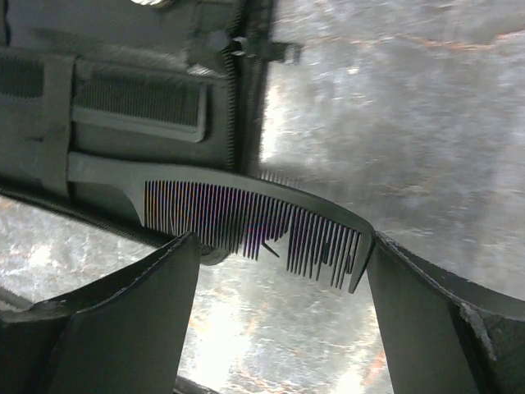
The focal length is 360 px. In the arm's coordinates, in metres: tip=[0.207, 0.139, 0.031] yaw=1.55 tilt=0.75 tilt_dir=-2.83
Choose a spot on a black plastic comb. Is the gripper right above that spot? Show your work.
Black plastic comb: at (239, 209)
Spot straight below the gripper: (290, 231)
Error right in the image ≈ -0.024 m
Error up in the image ≈ 0.009 m
Image right, in the arm's axes = (cos(yaw), sin(yaw)) = (cos(1.55), sin(1.55)) = (0.021, 1.000)
Image up, in the arm's axes = (-sin(yaw), cos(yaw)) = (-1.000, 0.021)
Move = error right * image right + error up * image up = -0.024 * (0.021, 1.000) + 0.009 * (-1.000, 0.021) = (-0.010, -0.024) m
Target = tip + move = (0.207, 0.139) + (-0.010, -0.024) = (0.197, 0.115) m
Length of the move = sqrt((-0.010)^2 + (-0.024)^2) = 0.026 m
Lined up (within 0.02 m)? 0.026 >= 0.02, so no
